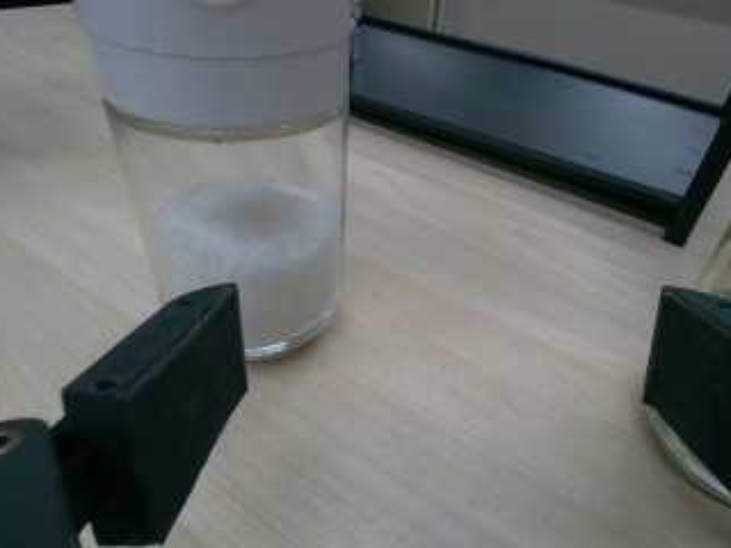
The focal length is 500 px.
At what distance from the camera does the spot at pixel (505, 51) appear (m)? 0.437 m
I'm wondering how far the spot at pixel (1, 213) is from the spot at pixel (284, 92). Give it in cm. 18.0 cm
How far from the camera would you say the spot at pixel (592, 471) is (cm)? 13.8 cm
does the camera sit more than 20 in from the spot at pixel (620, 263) no
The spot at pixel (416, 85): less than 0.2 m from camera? no
